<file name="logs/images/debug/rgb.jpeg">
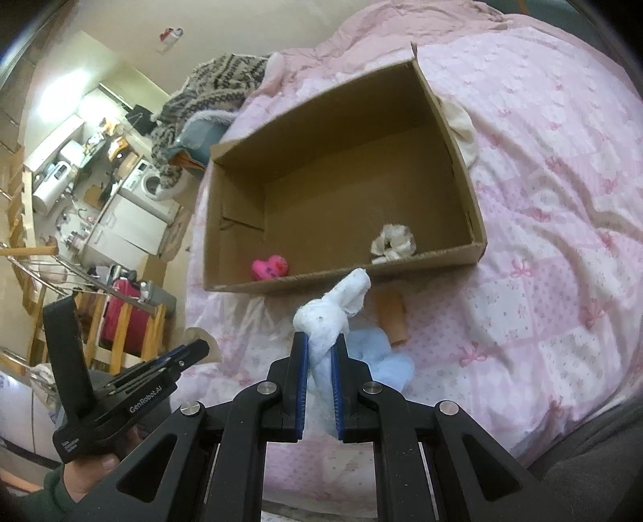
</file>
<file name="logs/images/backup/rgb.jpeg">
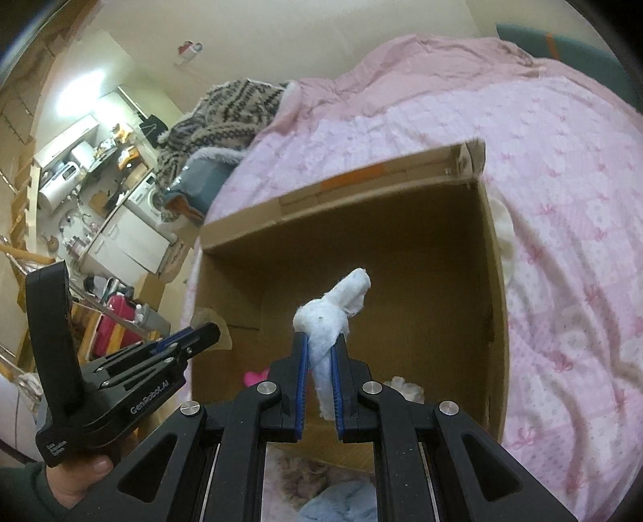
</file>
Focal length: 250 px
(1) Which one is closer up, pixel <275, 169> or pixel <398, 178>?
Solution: Pixel <398, 178>
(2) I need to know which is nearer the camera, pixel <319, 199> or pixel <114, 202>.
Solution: Pixel <319, 199>
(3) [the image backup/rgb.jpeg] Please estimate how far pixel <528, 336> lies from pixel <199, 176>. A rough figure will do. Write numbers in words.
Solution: Seventy-one centimetres
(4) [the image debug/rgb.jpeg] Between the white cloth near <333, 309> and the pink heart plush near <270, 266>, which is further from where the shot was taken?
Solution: The pink heart plush
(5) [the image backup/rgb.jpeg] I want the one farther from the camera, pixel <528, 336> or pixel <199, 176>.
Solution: Pixel <199, 176>
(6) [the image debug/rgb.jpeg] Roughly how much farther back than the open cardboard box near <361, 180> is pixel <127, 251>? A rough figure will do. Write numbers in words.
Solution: One hundred sixty-seven centimetres
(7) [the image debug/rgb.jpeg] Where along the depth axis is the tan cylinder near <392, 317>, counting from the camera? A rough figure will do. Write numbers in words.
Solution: Twenty-two centimetres
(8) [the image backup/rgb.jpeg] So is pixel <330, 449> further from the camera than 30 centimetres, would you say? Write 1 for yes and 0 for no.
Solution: 0
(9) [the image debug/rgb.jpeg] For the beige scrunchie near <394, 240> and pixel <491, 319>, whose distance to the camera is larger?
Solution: The beige scrunchie near <394, 240>
